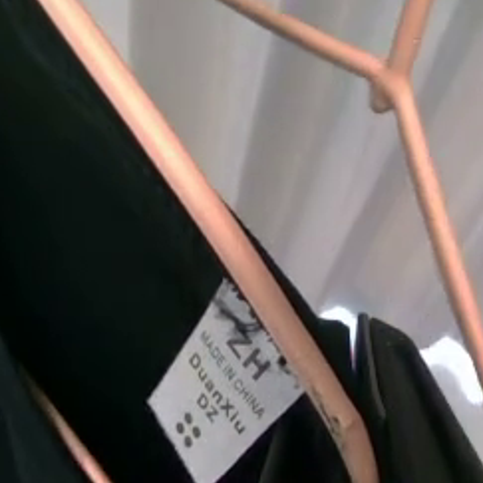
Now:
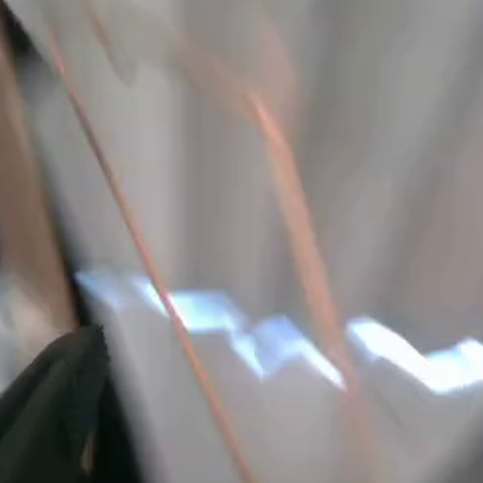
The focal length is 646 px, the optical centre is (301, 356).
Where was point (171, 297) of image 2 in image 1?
hidden
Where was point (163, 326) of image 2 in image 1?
hidden
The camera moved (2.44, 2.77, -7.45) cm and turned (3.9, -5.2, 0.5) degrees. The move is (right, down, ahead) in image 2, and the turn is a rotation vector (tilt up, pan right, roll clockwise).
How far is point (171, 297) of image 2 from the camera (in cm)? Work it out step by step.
Match in image 1: hidden, so can't triangulate
Depth ≈ 115.1 cm
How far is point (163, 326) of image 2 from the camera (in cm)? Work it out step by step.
Match in image 1: hidden, so can't triangulate
Depth ≈ 124.6 cm
